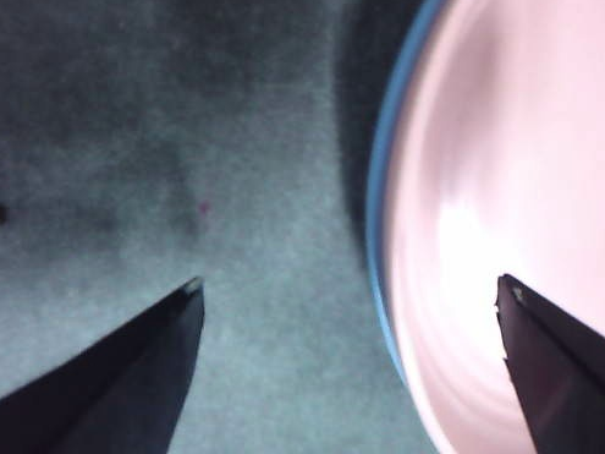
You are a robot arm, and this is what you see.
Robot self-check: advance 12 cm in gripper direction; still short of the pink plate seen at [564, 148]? nope
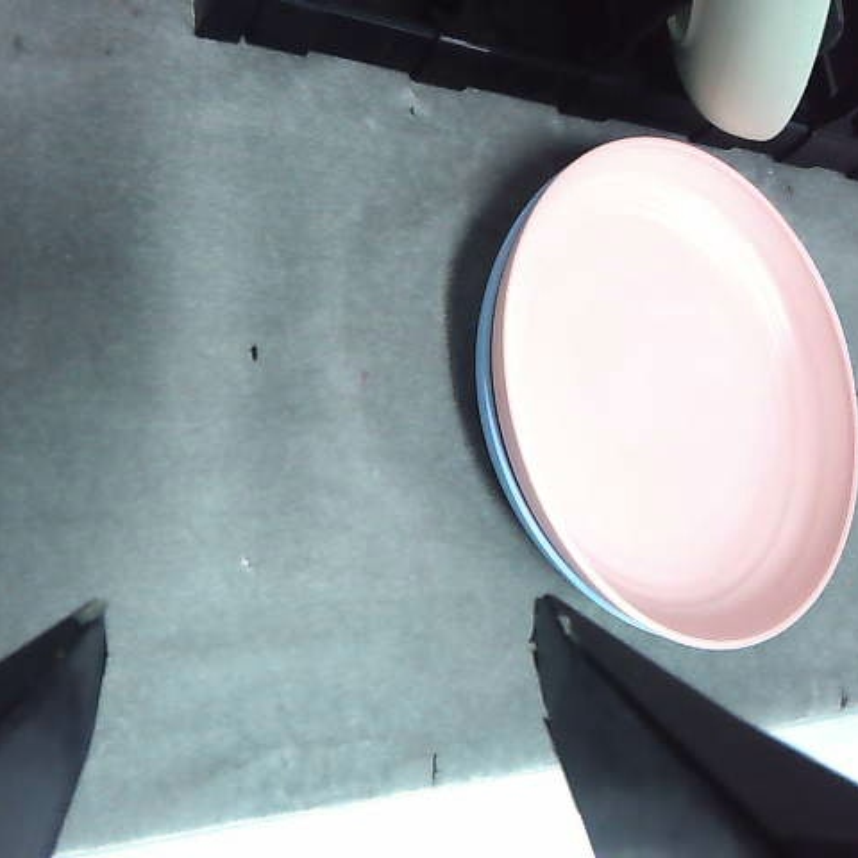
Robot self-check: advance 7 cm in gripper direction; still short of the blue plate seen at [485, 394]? yep
